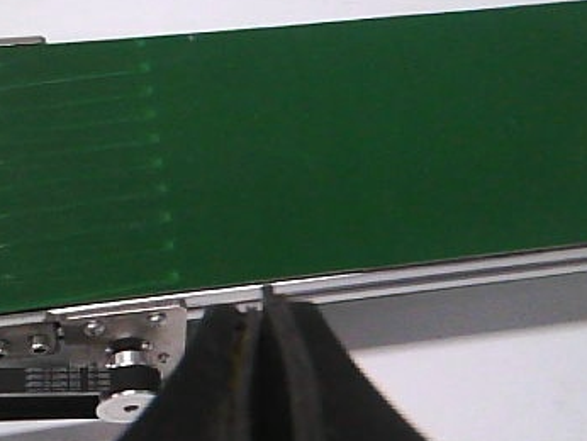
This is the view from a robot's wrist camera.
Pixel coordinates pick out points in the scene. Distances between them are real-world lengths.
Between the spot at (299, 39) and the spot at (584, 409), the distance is 22.0 centimetres.
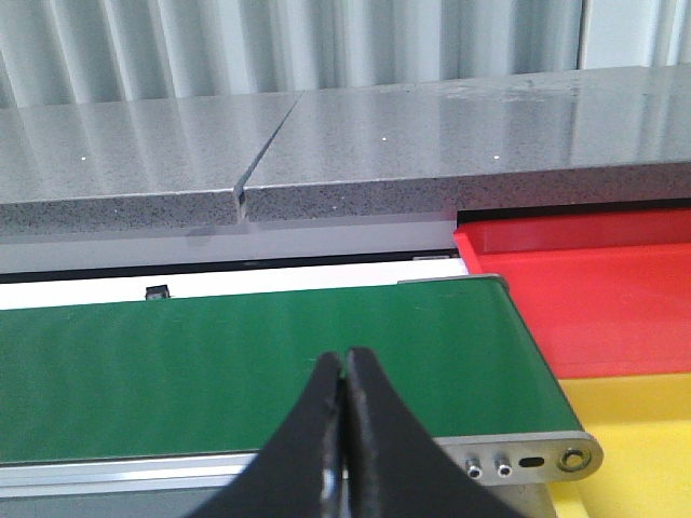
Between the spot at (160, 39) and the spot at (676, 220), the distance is 95.8 centimetres.
